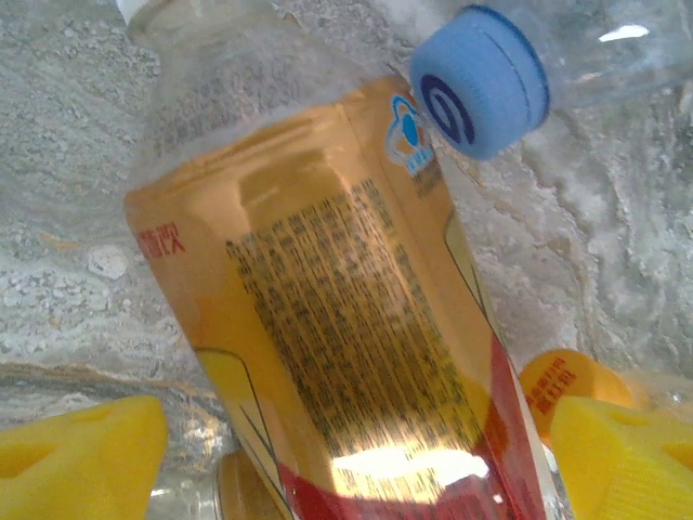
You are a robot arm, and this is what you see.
From the lens, the yellow-and-red-labelled bottle seen at (325, 303) is about 7.3 cm away.
Depth aside, aligning with the yellow-and-red-labelled bottle seen at (325, 303) needs a move of 0.6 cm to the left and 3.4 cm up.
